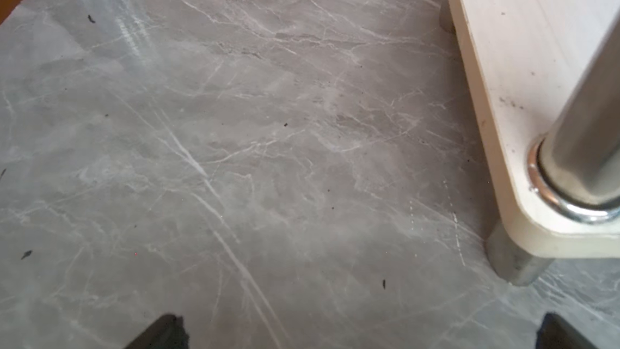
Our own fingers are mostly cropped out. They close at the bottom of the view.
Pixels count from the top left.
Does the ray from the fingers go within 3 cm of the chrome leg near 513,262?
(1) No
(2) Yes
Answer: (1) No
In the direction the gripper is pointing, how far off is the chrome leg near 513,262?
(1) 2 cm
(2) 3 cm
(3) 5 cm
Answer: (3) 5 cm
